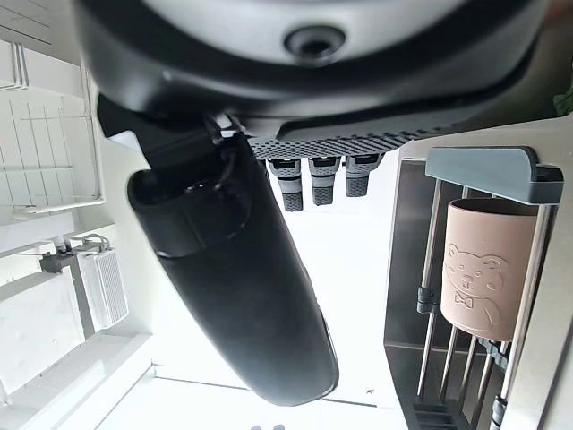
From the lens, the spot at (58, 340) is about 1324 millimeters away.
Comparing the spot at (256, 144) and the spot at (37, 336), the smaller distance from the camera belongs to the spot at (256, 144).
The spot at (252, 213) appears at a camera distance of 61 millimeters.
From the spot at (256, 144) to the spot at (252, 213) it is 29 millimeters.
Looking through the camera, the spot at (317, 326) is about 80 millimeters away.
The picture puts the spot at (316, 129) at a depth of 62 millimeters.
